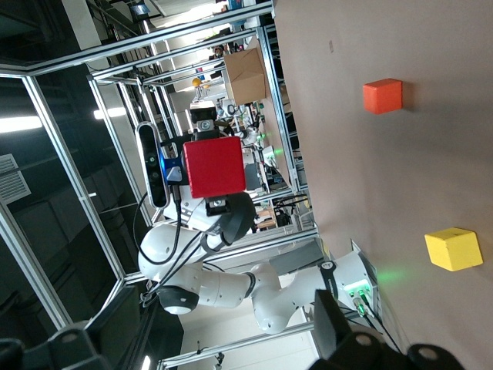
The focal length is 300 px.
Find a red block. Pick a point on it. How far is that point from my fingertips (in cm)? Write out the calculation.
Where the fingertips would meet: at (228, 294), depth ≈ 16.4 cm
Red block: at (382, 95), depth ≈ 51.9 cm
Forward = object depth − fingertip depth = 51.9 − 16.4 = 35.5 cm
Right of the fingertips ≈ 24.5 cm
Down from the fingertips ≈ -21.8 cm
Total distance = √(forward² + right² + down²) = √(35.5² + 24.5² + (-21.8)²) = 48.3 cm
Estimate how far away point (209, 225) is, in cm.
44.1
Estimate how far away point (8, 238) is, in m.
1.00
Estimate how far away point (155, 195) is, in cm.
35.3
